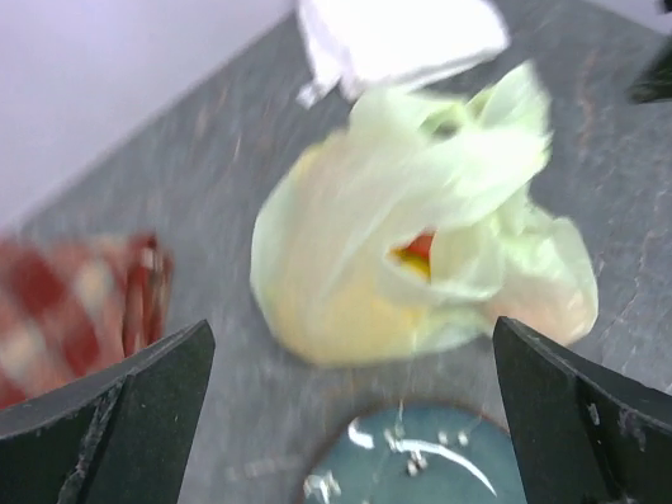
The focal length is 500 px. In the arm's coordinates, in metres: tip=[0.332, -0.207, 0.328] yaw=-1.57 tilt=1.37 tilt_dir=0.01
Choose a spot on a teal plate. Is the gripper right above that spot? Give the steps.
Teal plate: at (413, 489)
Going straight down, the gripper lands at: (379, 460)
Error right in the picture ≈ 0.028 m
Error up in the picture ≈ -0.023 m
Picture right, in the arm's axes = (cos(yaw), sin(yaw)) = (cos(-1.57), sin(-1.57)) = (0.001, -1.000)
Picture up, in the arm's axes = (-sin(yaw), cos(yaw)) = (1.000, 0.001)
Move = error right × picture right + error up × picture up = 0.028 × (0.001, -1.000) + (-0.023) × (1.000, 0.001) = (-0.023, -0.028) m
Target = tip + move = (0.332, -0.207) + (-0.023, -0.028) = (0.309, -0.235) m
Distance to move = √((-0.023)² + (-0.028)²) = 0.036 m
Lined up (within 0.02 m)? 0.036 ≥ 0.02, so no
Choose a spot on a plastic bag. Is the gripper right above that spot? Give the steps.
Plastic bag: at (419, 164)
Going straight down, the gripper lands at: (379, 460)
Error right in the picture ≈ 0.031 m
Error up in the picture ≈ 0.128 m
Picture right, in the arm's axes = (cos(yaw), sin(yaw)) = (cos(-1.57), sin(-1.57)) = (0.001, -1.000)
Picture up, in the arm's axes = (-sin(yaw), cos(yaw)) = (1.000, 0.001)
Move = error right × picture right + error up × picture up = 0.031 × (0.001, -1.000) + 0.128 × (1.000, 0.001) = (0.128, -0.031) m
Target = tip + move = (0.332, -0.207) + (0.128, -0.031) = (0.460, -0.238) m
Distance to move = √(0.128² + (-0.031)²) = 0.132 m
Lined up (within 0.02 m)? 0.132 ≥ 0.02, so no
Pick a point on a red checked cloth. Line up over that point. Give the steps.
Red checked cloth: at (38, 318)
Going straight down, the gripper lands at: (379, 460)
Error right in the picture ≈ -0.322 m
Error up in the picture ≈ 0.128 m
Picture right, in the arm's axes = (cos(yaw), sin(yaw)) = (cos(-1.57), sin(-1.57)) = (0.001, -1.000)
Picture up, in the arm's axes = (-sin(yaw), cos(yaw)) = (1.000, 0.001)
Move = error right × picture right + error up × picture up = -0.322 × (0.001, -1.000) + 0.128 × (1.000, 0.001) = (0.128, 0.322) m
Target = tip + move = (0.332, -0.207) + (0.128, 0.322) = (0.460, 0.115) m
Distance to move = √(0.128² + 0.322²) = 0.347 m
Lined up before moving (within 0.02 m)? 0.347 ≥ 0.02, so no
